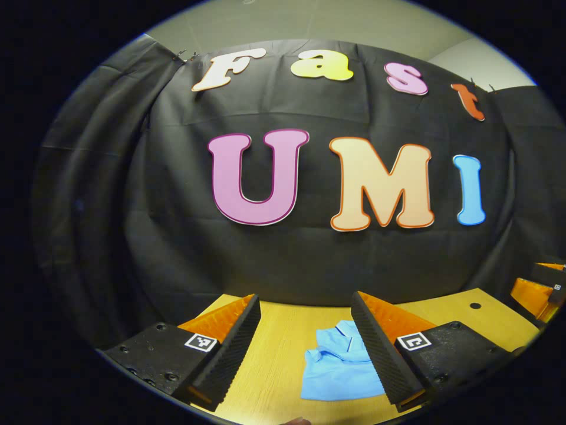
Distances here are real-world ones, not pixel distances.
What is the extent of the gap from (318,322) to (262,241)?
12.70 inches

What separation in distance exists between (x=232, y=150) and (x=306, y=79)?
0.380 m

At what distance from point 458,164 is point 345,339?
69.7 cm

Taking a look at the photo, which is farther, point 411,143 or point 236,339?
point 411,143

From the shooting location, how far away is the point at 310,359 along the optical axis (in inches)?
11.89

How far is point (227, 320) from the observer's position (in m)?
0.088

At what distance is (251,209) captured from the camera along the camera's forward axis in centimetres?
53.4

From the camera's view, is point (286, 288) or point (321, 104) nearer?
point (321, 104)

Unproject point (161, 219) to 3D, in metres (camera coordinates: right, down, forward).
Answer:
(-0.453, 0.025, 0.598)

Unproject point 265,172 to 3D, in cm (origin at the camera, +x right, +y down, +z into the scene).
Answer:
(-5.1, -12.7, 52.2)

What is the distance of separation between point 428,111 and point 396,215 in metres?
0.447

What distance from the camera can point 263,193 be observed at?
0.529 m

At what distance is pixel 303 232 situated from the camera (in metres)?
0.514

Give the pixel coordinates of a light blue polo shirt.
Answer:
(336, 366)

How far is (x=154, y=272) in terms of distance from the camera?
606mm

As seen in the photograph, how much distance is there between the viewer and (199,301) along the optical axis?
606 millimetres

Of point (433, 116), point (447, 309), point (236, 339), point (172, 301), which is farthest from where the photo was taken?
point (172, 301)

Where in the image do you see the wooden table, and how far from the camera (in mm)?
[277,349], 349 mm

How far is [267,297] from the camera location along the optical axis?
1.920 ft
